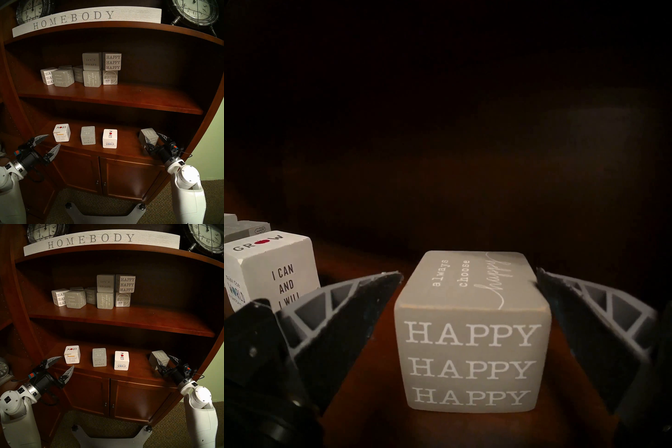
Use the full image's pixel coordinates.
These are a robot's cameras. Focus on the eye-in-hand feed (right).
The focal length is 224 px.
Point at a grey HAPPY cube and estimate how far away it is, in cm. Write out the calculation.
Position in the image: (471, 348)
Edge pixels: (396, 330), (549, 333)
Size in the image = √((549 - 396)² + (333 - 330)²) = 153 px
True size ≈ 7.0 cm
Depth = focal length × true size / size in the image = 224 × 7.0 / 153 = 10.2 cm
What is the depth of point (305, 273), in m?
0.207
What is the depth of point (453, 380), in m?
0.102
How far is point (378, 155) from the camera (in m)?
0.397
